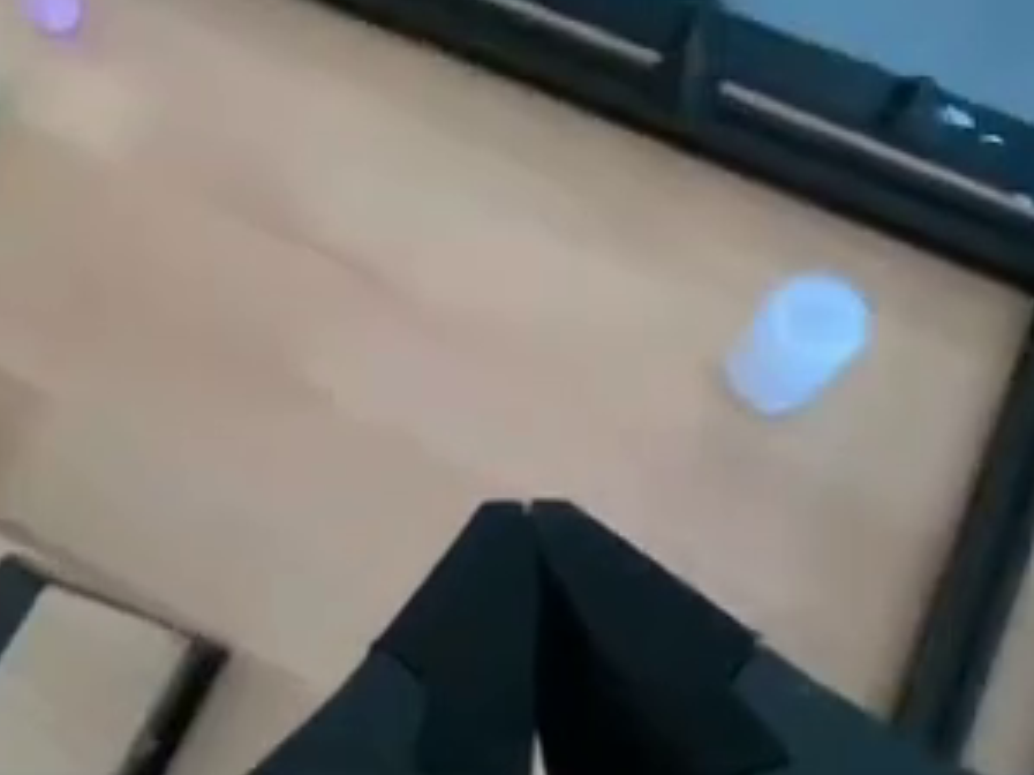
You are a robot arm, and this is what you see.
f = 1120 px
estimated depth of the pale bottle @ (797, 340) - 35.8 cm
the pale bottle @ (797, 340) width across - 3.3 cm
